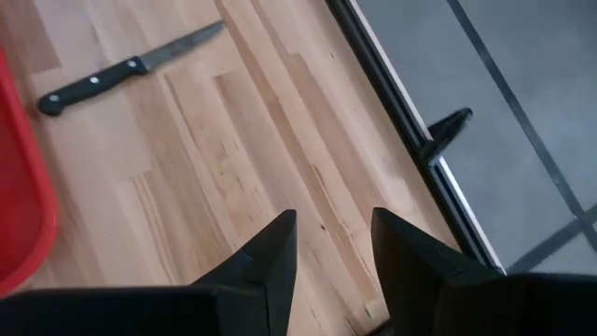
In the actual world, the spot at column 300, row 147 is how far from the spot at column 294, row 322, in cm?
19 centimetres or so.
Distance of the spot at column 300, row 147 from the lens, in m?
I'd say 0.35 metres.
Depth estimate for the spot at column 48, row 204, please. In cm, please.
I'd say 26 centimetres.
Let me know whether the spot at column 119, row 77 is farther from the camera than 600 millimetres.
no
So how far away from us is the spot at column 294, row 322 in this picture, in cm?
The camera is 31 centimetres from the spot at column 294, row 322.
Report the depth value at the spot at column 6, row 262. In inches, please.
It's about 10 inches away.
